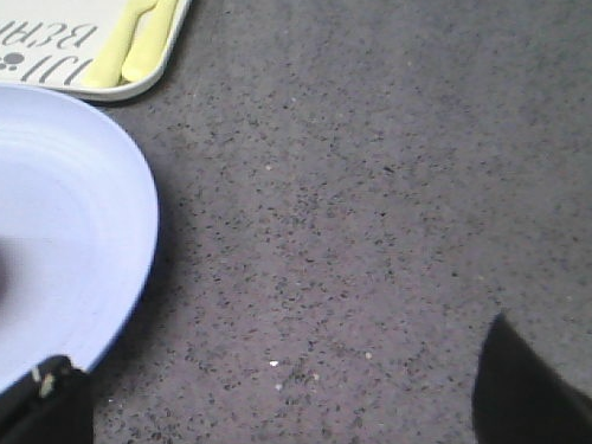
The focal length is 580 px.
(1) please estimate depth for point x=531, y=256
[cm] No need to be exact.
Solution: About 29 cm
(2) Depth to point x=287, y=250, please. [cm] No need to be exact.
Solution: About 29 cm
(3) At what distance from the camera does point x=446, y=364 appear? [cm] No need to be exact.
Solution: About 26 cm
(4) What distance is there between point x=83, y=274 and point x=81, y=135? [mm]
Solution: About 82 mm
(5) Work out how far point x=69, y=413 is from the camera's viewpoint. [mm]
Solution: About 104 mm
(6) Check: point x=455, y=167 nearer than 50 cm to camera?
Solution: Yes
